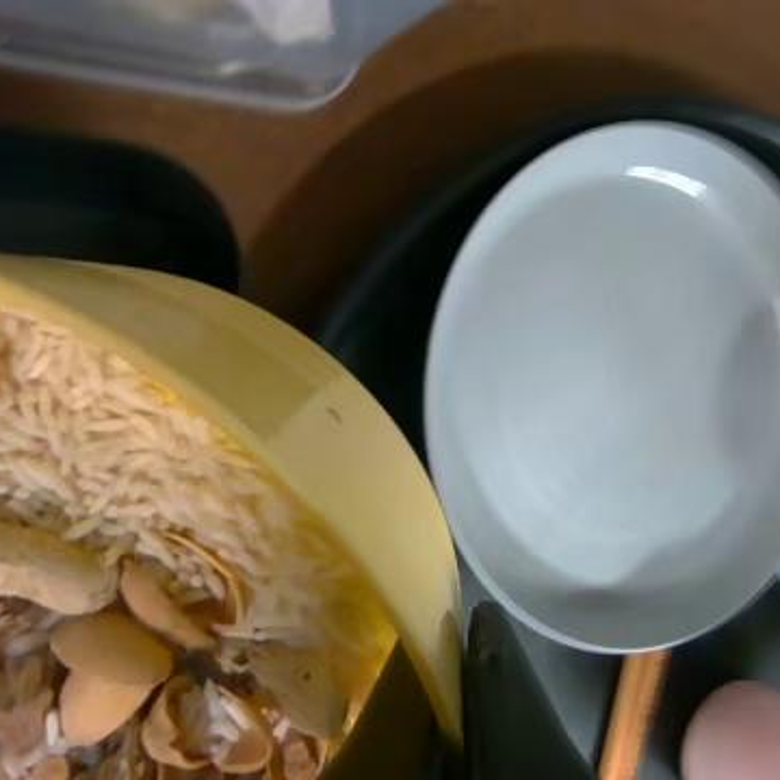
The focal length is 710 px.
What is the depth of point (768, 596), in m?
0.328
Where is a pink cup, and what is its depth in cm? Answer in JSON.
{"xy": [763, 735], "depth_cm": 27.9}
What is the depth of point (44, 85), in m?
0.178
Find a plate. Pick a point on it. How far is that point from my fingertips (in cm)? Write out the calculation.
Where the fingertips would meet: at (457, 641), depth: about 9.5 cm
Plate: at (633, 365), depth: about 27.3 cm
Forward = object depth - fingertip depth = 27.3 - 9.5 = 17.8 cm
Right of the fingertips: about 6.6 cm
Down from the fingertips: about -4.4 cm
Straight-line distance = sqrt(forward^2 + right^2 + down^2) = sqrt(17.8^2 + 6.6^2 + (-4.4)^2) = 19.5 cm
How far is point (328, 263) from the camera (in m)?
0.218
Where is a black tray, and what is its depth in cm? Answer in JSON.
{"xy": [373, 334], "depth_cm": 22.3}
